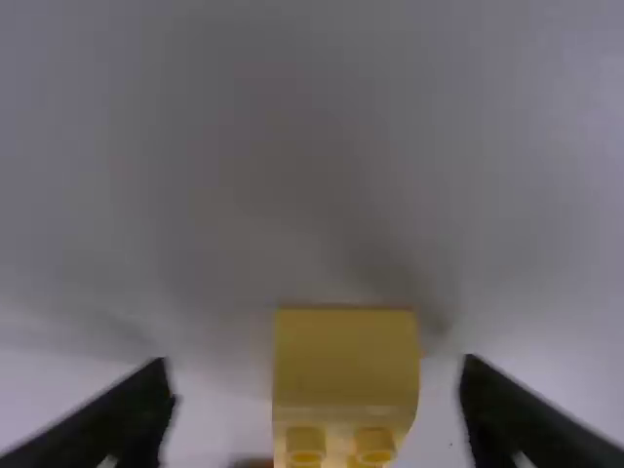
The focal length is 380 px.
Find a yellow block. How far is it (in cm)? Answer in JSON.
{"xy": [346, 366], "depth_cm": 8.2}
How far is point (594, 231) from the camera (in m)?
0.073
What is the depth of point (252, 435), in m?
0.135
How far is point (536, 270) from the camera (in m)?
0.080
